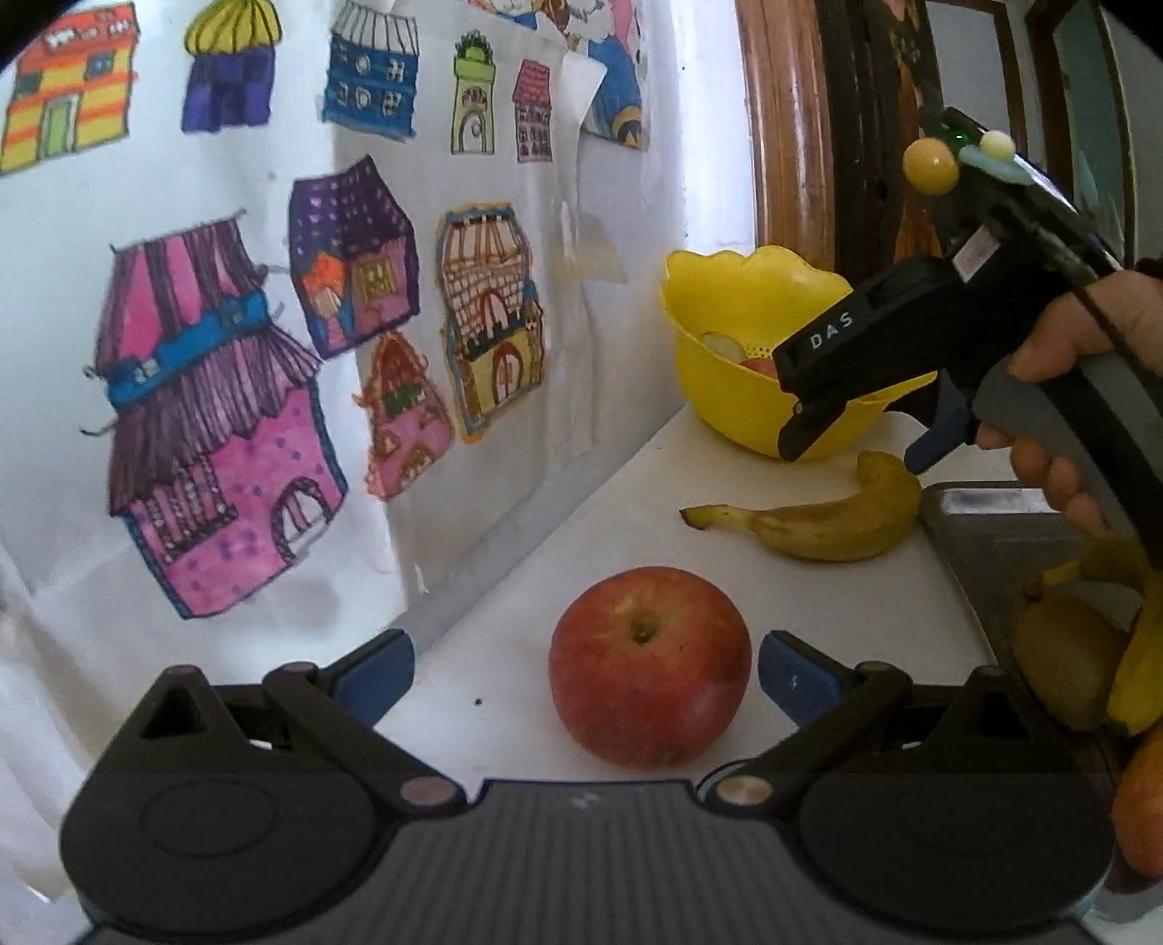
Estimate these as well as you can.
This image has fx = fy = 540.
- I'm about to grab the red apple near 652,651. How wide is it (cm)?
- 6.4 cm
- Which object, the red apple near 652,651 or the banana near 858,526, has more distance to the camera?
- the banana
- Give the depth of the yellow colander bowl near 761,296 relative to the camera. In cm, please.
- 43.9 cm
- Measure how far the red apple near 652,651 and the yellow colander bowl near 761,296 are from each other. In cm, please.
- 39.0 cm
